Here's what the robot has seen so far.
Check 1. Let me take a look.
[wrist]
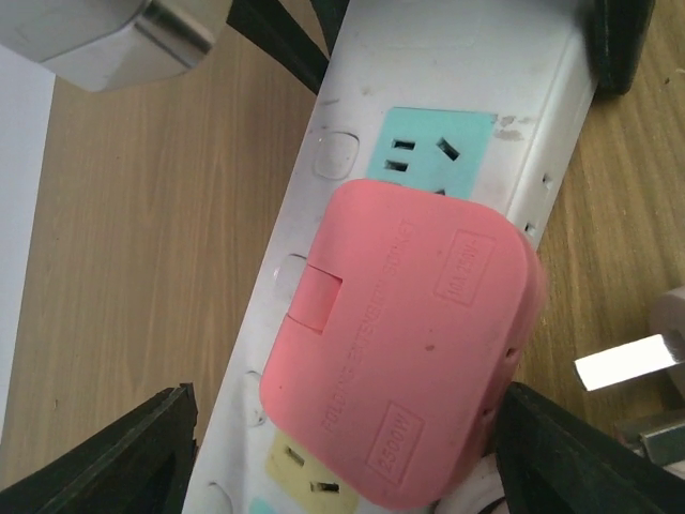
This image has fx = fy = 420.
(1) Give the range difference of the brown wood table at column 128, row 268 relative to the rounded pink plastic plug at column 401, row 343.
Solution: 183 mm
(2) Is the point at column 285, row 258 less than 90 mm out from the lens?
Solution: No
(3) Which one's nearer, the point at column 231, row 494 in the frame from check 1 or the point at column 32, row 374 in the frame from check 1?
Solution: The point at column 231, row 494 in the frame from check 1
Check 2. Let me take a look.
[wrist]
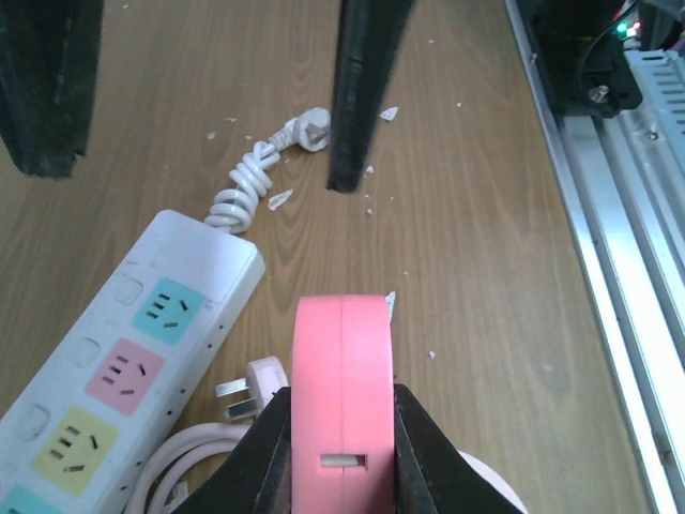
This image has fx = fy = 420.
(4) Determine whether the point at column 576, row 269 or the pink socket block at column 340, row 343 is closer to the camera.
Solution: The pink socket block at column 340, row 343
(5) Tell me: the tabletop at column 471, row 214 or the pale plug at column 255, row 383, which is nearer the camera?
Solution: The pale plug
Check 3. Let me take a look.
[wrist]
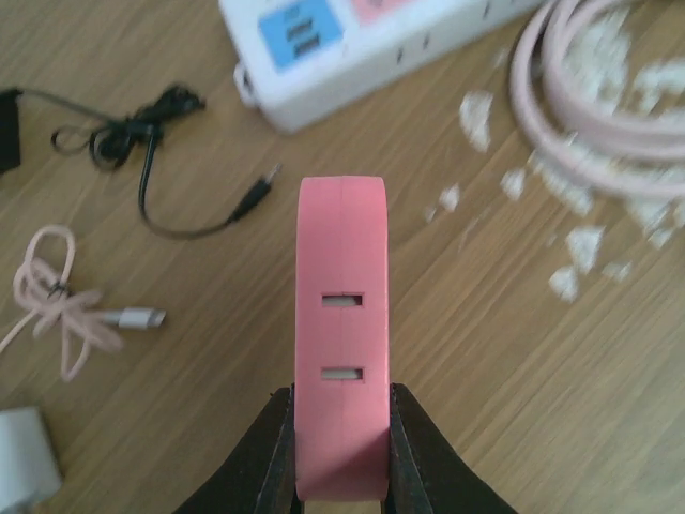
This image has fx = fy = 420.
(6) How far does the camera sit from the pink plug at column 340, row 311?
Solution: 73 mm
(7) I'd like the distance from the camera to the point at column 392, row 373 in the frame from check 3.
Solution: 178 mm
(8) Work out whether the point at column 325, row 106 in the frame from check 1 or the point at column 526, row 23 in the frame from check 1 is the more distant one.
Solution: The point at column 325, row 106 in the frame from check 1
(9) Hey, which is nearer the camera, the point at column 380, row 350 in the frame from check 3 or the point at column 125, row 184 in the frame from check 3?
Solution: The point at column 380, row 350 in the frame from check 3
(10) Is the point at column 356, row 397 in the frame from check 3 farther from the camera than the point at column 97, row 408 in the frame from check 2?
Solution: No
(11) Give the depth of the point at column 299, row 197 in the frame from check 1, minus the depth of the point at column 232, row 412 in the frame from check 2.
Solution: -76 mm
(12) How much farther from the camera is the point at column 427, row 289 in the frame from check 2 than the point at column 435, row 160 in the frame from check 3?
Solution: 86 mm
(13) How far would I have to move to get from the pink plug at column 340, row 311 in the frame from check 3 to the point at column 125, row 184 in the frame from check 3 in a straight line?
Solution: 211 mm
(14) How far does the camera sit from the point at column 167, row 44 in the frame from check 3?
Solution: 250 mm
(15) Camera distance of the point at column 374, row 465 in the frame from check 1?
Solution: 87 mm
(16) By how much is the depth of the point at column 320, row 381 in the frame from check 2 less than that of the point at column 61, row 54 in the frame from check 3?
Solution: 205 mm
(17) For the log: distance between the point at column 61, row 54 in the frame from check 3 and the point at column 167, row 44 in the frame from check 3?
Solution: 82 mm
